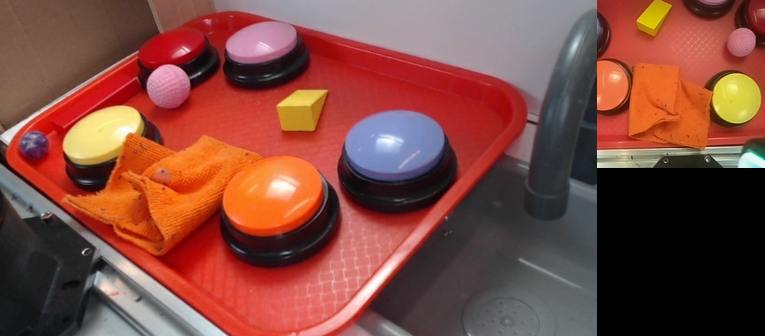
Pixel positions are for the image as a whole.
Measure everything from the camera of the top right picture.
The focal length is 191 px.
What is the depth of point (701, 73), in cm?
29.6
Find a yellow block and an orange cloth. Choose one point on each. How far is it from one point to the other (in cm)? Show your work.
Yellow block: pixel (653, 16), depth ≈ 28.5 cm
Orange cloth: pixel (665, 107), depth ≈ 26.2 cm
Gap in the image plane ≈ 13.7 cm
Depth gap = 28.5 - 26.2 = 2.3 cm
Straight-line distance = √(gap in the image plane² + depth gap²) = √(13.7² + 2.3²) = 13.9 cm
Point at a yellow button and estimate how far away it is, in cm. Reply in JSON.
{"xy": [735, 97], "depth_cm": 26.8}
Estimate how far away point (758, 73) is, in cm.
29.8
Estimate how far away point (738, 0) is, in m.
0.305
